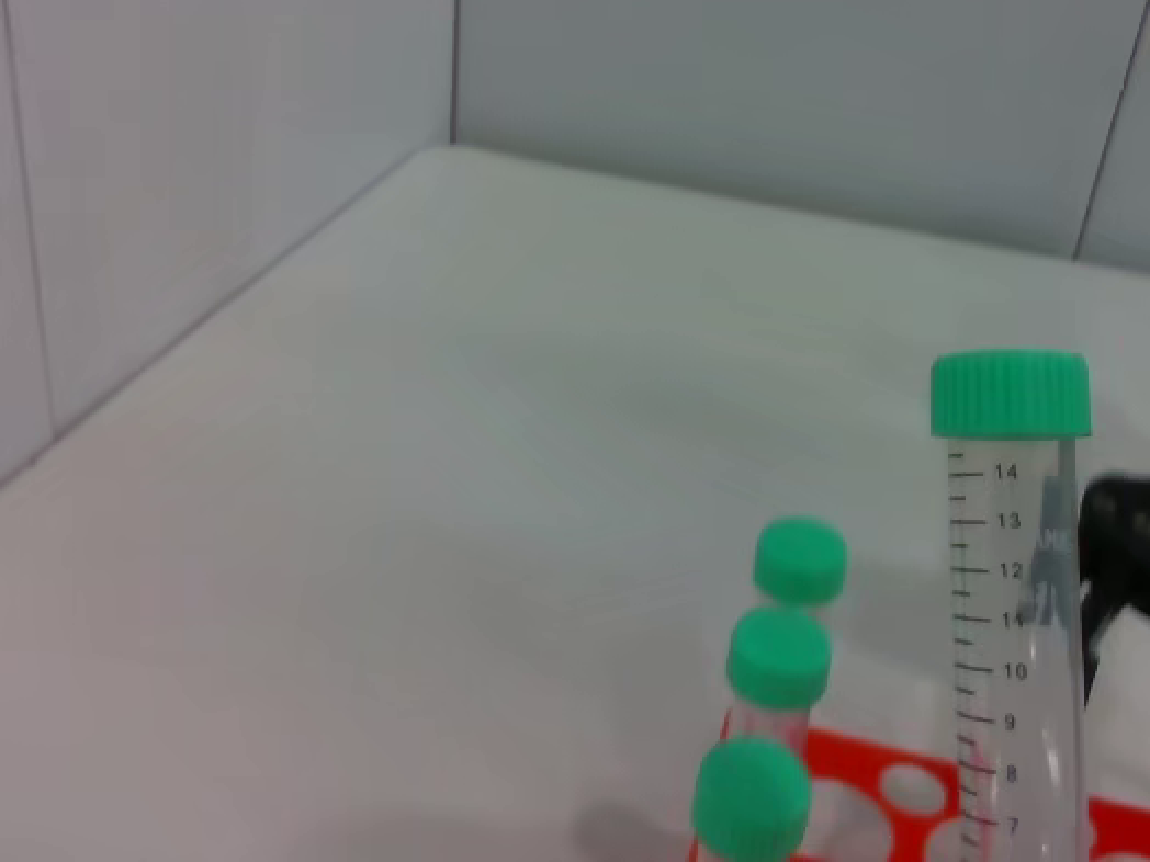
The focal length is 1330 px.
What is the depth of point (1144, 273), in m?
0.771
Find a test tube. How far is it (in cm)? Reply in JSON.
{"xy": [778, 663], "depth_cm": 26.6}
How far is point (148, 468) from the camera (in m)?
0.488
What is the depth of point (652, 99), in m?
0.784
